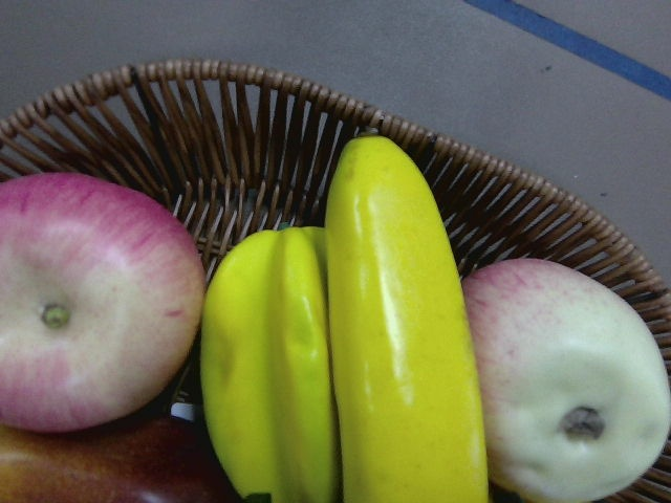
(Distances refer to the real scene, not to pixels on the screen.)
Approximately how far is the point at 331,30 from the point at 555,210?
122 millimetres

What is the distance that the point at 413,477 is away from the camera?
0.108 metres

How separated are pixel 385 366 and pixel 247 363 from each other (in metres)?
0.049

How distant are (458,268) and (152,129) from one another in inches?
5.40

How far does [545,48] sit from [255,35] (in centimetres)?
13.1

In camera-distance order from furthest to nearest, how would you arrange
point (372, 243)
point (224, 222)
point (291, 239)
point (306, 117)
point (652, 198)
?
point (652, 198), point (224, 222), point (306, 117), point (291, 239), point (372, 243)

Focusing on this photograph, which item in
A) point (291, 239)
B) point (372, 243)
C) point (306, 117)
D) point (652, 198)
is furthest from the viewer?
point (652, 198)

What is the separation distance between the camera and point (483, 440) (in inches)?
4.57

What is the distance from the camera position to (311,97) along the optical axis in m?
0.169

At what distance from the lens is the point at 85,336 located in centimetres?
13.6

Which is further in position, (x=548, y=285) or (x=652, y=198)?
(x=652, y=198)

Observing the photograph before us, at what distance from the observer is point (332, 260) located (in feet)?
0.405

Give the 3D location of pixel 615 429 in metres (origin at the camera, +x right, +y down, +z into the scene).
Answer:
(0.083, 0.053, 0.144)

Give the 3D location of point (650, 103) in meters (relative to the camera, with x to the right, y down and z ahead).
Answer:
(0.146, -0.068, 0.225)

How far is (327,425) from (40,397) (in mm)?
80

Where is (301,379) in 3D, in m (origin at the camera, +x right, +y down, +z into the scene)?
(-0.009, 0.033, 0.123)

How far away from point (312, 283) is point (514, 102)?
147 millimetres

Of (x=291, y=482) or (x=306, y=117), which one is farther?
(x=306, y=117)

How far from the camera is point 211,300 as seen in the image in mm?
153

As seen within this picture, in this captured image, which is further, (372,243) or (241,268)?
(241,268)

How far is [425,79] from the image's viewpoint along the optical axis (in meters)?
0.217

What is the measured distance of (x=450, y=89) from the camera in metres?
0.218

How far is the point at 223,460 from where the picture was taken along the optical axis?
0.146m
